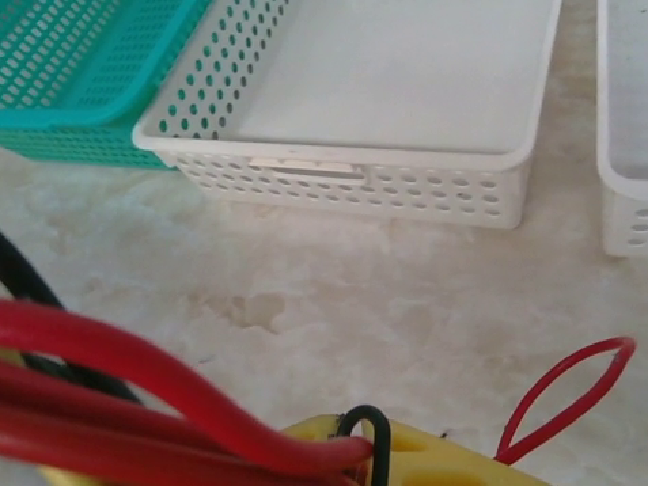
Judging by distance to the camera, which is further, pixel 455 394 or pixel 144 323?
pixel 144 323

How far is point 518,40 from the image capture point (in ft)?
1.29

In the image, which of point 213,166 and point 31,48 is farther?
point 31,48

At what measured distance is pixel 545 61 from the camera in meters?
0.27

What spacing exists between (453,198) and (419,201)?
0.02 m

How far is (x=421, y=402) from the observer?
11.37 inches

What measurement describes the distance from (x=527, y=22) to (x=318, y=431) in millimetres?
403

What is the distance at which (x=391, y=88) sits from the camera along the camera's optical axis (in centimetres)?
41.2

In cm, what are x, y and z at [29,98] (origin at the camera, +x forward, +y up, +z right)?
(52.5, 13.9, -28.3)

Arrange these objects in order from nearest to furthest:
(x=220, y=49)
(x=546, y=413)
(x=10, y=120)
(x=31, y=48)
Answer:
(x=546, y=413) → (x=10, y=120) → (x=220, y=49) → (x=31, y=48)

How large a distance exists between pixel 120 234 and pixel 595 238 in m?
0.35

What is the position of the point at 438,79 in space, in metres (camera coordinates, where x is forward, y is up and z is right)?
(0.401, 0.124, 0.087)

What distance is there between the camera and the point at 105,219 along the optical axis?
1.477ft

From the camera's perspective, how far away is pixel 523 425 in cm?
26.6

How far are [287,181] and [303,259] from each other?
5.4 cm

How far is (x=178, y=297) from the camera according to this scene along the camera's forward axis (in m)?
0.38

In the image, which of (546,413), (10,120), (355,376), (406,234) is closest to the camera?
(546,413)

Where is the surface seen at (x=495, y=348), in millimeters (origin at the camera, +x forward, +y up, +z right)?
(290, -58, 94)

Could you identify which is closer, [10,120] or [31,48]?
[10,120]

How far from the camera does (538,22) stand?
39.6cm

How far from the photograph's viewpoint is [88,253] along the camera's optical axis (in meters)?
0.43

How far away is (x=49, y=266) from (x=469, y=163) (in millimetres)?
352

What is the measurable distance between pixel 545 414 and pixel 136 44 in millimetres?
528
